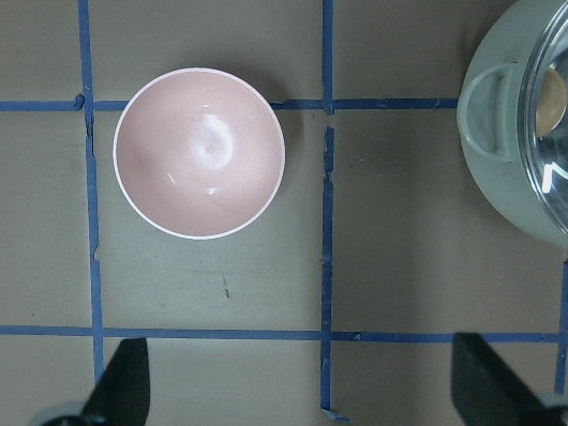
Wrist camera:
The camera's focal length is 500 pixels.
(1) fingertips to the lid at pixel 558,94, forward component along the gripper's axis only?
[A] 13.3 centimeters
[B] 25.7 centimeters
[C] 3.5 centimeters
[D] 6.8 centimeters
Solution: B
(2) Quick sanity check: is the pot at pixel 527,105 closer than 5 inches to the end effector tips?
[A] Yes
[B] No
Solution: B
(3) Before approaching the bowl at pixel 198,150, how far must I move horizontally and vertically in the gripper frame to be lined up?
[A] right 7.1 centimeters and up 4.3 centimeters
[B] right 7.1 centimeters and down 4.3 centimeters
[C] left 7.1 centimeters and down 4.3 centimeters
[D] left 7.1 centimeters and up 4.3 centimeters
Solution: D
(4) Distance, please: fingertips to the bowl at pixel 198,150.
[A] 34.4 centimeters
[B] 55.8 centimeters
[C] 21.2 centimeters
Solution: A
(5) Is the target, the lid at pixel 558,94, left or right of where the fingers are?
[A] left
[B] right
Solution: B
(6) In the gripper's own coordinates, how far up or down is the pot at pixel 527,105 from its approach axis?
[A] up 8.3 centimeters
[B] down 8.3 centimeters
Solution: A
